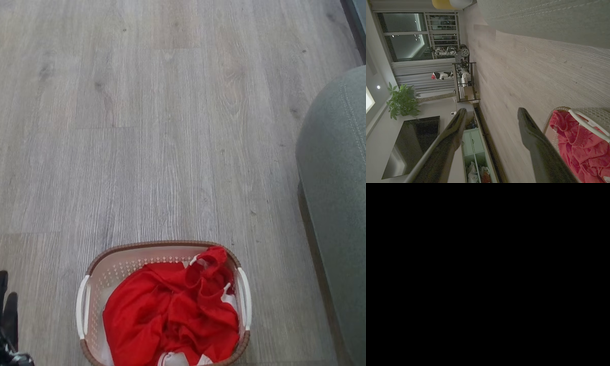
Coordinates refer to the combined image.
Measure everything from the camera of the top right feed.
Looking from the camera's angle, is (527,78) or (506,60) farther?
(506,60)

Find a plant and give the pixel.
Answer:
(402, 101)

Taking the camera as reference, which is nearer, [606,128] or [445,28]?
[606,128]

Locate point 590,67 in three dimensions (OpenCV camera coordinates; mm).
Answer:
(351, -81, 420)

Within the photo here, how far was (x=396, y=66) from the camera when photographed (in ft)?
11.687

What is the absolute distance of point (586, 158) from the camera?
0.346 meters

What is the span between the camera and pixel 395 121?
2990 mm

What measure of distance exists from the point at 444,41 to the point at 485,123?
107.21 inches

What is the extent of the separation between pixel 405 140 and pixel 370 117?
1266 mm

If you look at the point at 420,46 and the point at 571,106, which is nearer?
the point at 571,106

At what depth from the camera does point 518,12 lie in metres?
0.236

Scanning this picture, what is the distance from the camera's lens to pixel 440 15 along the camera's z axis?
3.411 meters

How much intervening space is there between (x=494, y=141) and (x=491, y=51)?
1.374m

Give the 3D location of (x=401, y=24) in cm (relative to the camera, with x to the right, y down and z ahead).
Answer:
(-222.1, -171.9, 325.9)

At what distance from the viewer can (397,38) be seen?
3.388 meters

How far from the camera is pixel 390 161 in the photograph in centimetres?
211.1

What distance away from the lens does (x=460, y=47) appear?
3.520 m

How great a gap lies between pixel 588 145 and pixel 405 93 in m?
4.116
